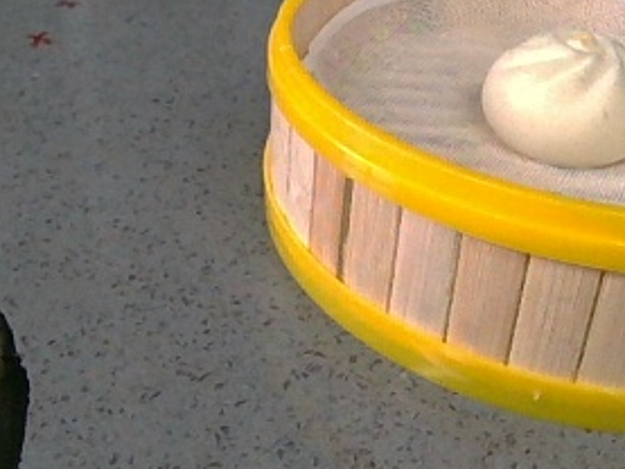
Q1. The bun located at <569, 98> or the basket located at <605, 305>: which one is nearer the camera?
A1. the basket

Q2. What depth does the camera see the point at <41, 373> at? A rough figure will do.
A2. 25 cm

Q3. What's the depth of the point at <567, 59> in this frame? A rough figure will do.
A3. 29 cm

